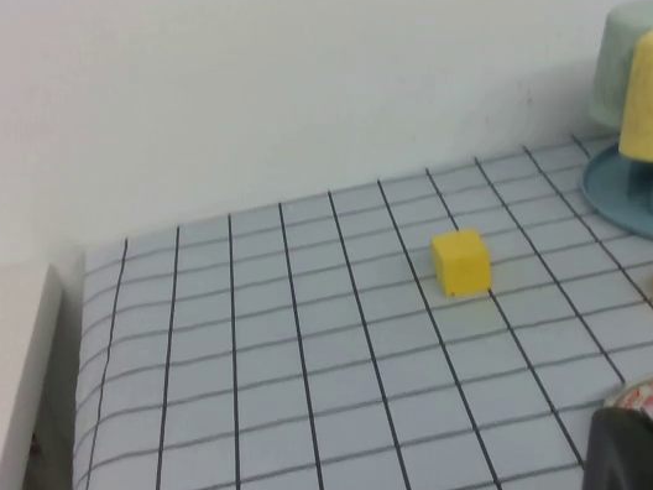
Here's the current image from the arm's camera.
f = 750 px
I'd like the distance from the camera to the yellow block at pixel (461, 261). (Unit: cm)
~53.4 centimeters
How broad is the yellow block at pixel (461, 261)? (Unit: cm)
~3.9 centimeters
